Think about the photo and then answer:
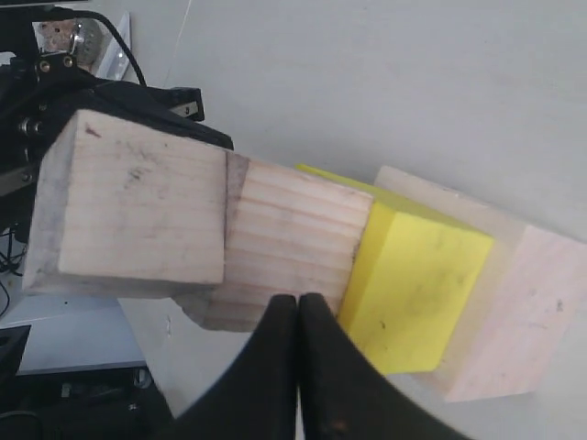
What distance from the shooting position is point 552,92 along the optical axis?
0.253 metres

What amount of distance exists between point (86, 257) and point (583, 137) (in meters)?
0.242

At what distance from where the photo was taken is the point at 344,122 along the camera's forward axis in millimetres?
386

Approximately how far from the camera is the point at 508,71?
276 millimetres

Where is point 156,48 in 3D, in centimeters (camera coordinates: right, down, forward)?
(-25.4, -28.9, 85.2)

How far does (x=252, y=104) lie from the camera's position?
521mm

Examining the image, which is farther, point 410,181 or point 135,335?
point 135,335

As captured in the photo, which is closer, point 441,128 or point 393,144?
point 441,128

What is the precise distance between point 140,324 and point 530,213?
1.851ft

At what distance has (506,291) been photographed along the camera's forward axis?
0.183 m

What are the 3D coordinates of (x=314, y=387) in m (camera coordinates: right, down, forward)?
(0.004, 0.031, 0.075)

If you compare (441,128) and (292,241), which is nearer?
(292,241)

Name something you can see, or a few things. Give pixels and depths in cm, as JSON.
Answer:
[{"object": "tan cube", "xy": [289, 242], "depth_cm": 13.2}]

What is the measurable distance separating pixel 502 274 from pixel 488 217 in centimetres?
2.3

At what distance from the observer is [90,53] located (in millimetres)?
1295

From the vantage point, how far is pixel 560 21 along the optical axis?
25.6cm

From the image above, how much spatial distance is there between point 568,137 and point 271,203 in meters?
0.194

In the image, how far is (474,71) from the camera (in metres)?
0.294
